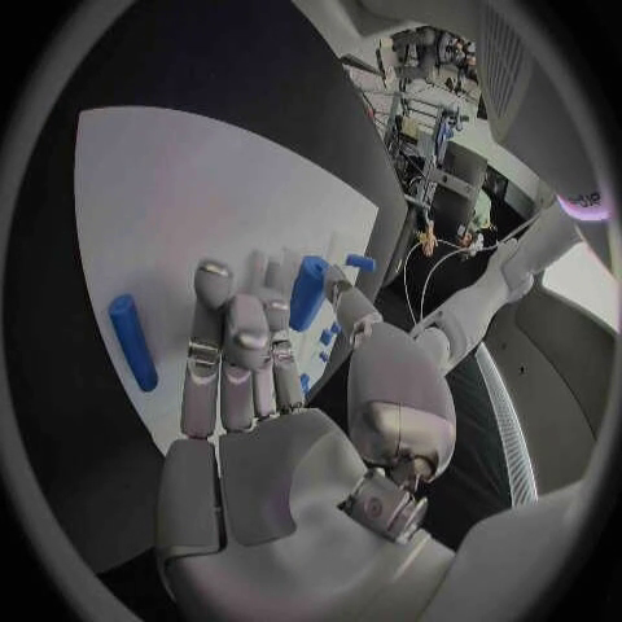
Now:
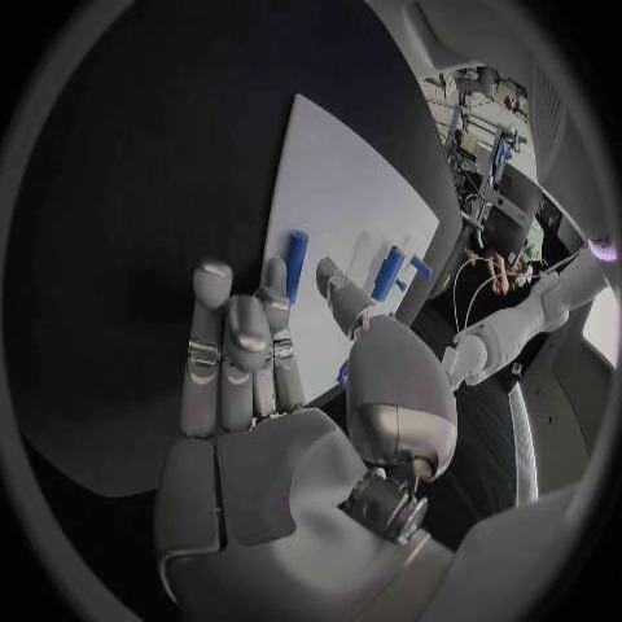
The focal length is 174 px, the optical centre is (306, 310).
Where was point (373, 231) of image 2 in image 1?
[273, 243]
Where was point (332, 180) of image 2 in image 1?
[171, 197]
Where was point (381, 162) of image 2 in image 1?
[263, 144]
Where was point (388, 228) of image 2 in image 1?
[298, 233]
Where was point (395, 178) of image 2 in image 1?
[296, 162]
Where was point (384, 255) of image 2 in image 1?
[302, 268]
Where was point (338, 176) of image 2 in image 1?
[181, 187]
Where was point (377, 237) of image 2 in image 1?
[283, 249]
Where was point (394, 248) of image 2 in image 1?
[308, 258]
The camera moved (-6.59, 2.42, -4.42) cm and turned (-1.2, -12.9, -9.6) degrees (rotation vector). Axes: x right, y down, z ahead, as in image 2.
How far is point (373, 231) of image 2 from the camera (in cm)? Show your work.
In image 1: (273, 243)
Lens distortion: too large to triangulate
Depth ≈ 18.5 cm
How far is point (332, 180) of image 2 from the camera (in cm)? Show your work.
In image 1: (171, 197)
Lens distortion: too large to triangulate
Depth ≈ 12.4 cm
